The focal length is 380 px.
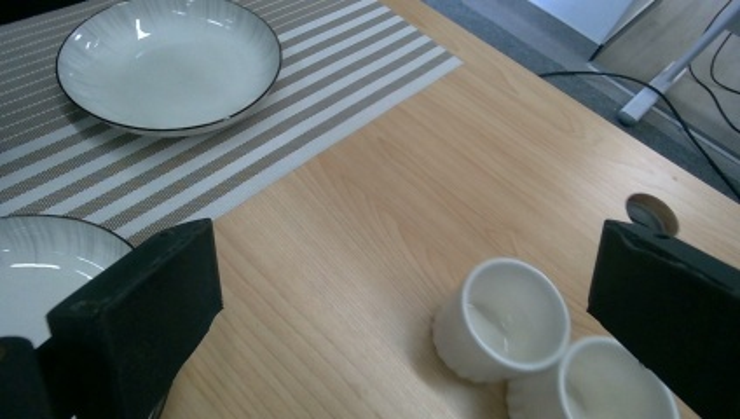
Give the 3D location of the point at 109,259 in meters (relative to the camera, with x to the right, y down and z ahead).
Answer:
(-0.160, 0.031, 0.232)

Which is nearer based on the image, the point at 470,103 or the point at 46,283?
the point at 46,283

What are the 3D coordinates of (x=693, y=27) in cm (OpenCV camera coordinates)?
(148.3, -83.0, 171.5)

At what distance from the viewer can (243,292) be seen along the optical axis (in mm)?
260

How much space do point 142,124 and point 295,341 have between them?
220mm

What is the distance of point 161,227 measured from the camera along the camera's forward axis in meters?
0.275

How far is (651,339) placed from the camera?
0.237 feet

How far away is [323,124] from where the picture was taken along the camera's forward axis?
1.137 feet

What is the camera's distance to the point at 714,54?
63.11 inches

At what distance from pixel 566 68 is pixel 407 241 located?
4.896ft

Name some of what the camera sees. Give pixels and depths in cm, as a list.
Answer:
- white cups [510, 318]: 25.1 cm

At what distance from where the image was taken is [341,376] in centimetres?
24.1

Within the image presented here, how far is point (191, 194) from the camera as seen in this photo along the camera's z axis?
0.959 ft

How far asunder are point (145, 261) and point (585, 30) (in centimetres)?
182.8

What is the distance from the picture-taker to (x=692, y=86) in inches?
60.04

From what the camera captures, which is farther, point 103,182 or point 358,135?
point 358,135

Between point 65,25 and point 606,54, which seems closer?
point 65,25

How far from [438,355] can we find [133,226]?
23.5cm
